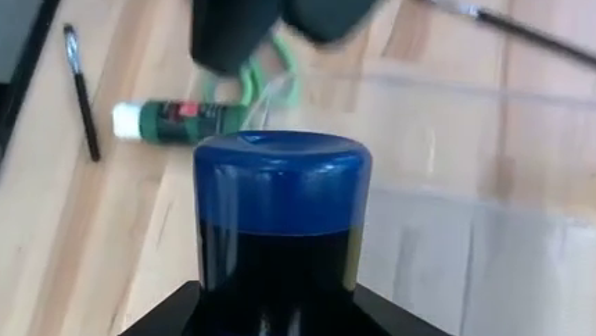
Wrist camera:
Operator: how far is the hand from the blue paint bottle at (277, 260) at the finger tips
1) 2 cm 2) 4 cm
Robot: 2)
